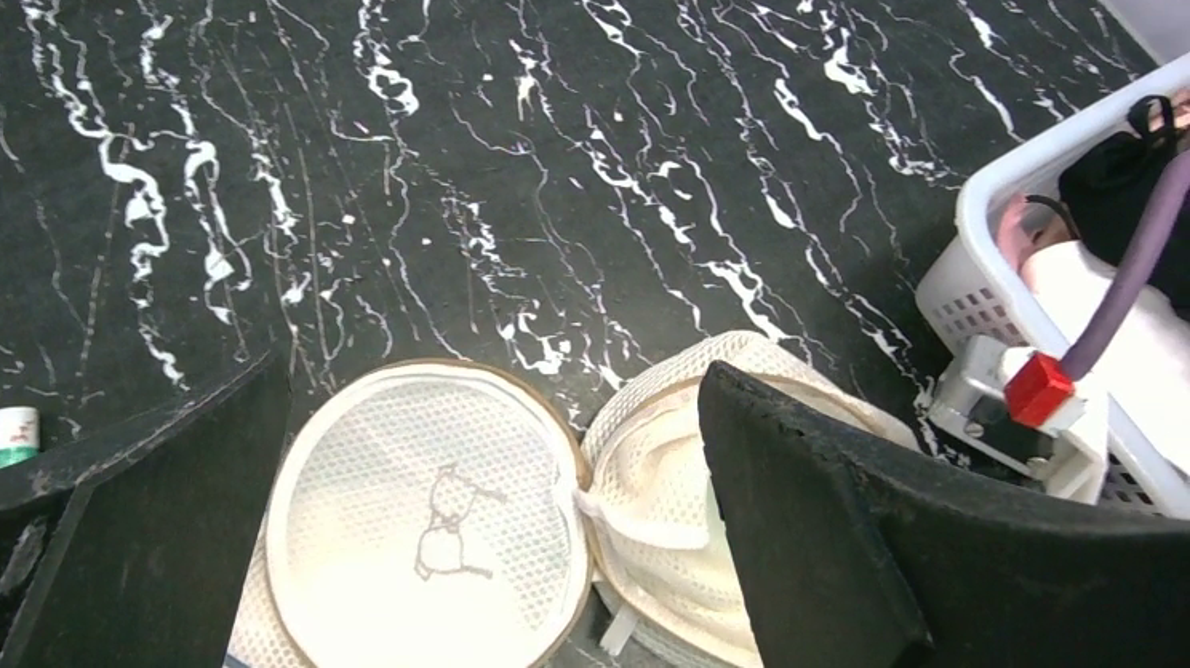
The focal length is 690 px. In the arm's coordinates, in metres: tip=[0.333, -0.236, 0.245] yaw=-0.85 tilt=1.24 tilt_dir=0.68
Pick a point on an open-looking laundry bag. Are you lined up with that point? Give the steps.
Open-looking laundry bag: pixel (453, 520)
Spot straight below the gripper: (450, 478)
Offset right in the picture ≈ 0.002 m
Offset up in the picture ≈ -0.020 m
Picture right, in the arm's axes = (cos(yaw), sin(yaw)) = (cos(-0.85), sin(-0.85)) = (0.660, -0.751)
Picture up, in the arm's axes = (-sin(yaw), cos(yaw)) = (0.751, 0.660)
Move = offset right × picture right + offset up × picture up = 0.002 × (0.660, -0.751) + (-0.020) × (0.751, 0.660) = (-0.014, -0.015) m
Goal = tip + move = (0.333, -0.236) + (-0.014, -0.015) = (0.319, -0.251) m
Distance to move = √((-0.014)² + (-0.015)²) = 0.021 m
Lined up (within 0.02 m)? 0.021 ≥ 0.02, so no
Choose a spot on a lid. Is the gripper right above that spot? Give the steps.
Lid: pixel (429, 568)
Spot straight below the gripper: (450, 478)
Offset right in the picture ≈ -0.009 m
Offset up in the picture ≈ -0.042 m
Picture right, in the arm's axes = (cos(yaw), sin(yaw)) = (cos(-0.85), sin(-0.85)) = (0.660, -0.751)
Picture up, in the arm's axes = (-sin(yaw), cos(yaw)) = (0.751, 0.660)
Move = offset right × picture right + offset up × picture up = -0.009 × (0.660, -0.751) + (-0.042) × (0.751, 0.660) = (-0.037, -0.021) m
Goal = tip + move = (0.333, -0.236) + (-0.037, -0.021) = (0.296, -0.257) m
Distance to move = √((-0.037)² + (-0.021)²) = 0.043 m
Lined up (within 0.02 m)? 0.043 ≥ 0.02, so no
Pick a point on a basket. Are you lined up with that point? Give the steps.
Basket: pixel (976, 301)
Spot straight below the gripper: (450, 478)
Offset right in the picture ≈ 0.271 m
Offset up in the picture ≈ 0.086 m
Picture right, in the arm's axes = (cos(yaw), sin(yaw)) = (cos(-0.85), sin(-0.85)) = (0.660, -0.751)
Picture up, in the arm's axes = (-sin(yaw), cos(yaw)) = (0.751, 0.660)
Move = offset right × picture right + offset up × picture up = 0.271 × (0.660, -0.751) + 0.086 × (0.751, 0.660) = (0.243, -0.147) m
Goal = tip + move = (0.333, -0.236) + (0.243, -0.147) = (0.576, -0.383) m
Distance to move = √(0.243² + (-0.147)²) = 0.284 m
Lined up (within 0.02 m)? 0.284 ≥ 0.02, so no
